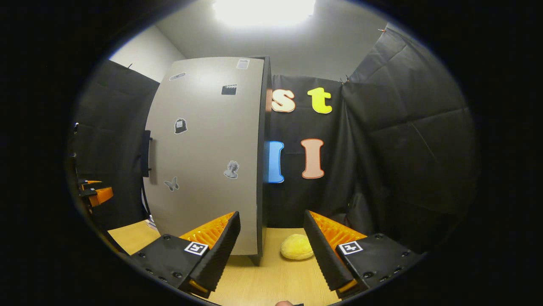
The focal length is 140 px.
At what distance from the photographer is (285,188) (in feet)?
2.842

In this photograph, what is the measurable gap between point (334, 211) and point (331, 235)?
0.943 meters

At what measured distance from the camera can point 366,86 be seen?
565 mm

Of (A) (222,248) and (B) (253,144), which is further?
(B) (253,144)

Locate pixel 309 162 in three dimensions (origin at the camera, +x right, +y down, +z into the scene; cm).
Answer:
(25.4, 4.6, 89.3)

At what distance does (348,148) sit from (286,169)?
0.489m

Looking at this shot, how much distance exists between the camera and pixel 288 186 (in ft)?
2.849

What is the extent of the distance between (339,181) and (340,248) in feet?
3.047

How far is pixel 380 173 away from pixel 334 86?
2.949 ft

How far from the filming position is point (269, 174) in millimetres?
822

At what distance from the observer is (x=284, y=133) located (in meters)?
0.904

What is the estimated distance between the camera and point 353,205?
0.776m

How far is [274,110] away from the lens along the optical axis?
918 millimetres

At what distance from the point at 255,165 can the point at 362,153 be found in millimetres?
744

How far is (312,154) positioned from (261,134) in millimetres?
646

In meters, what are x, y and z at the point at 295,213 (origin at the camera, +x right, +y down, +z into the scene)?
(0.167, 0.456, 0.858)

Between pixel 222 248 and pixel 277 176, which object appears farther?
pixel 277 176

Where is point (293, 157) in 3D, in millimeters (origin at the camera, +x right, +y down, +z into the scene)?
(144, 10, 889)

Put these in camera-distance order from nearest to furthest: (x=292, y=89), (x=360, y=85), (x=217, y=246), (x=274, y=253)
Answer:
(x=217, y=246) < (x=274, y=253) < (x=360, y=85) < (x=292, y=89)

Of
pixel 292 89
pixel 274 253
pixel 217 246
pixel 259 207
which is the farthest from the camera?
pixel 292 89

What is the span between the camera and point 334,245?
71mm

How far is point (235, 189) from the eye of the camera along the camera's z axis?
1.053ft

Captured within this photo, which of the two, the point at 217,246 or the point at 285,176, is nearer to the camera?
the point at 217,246
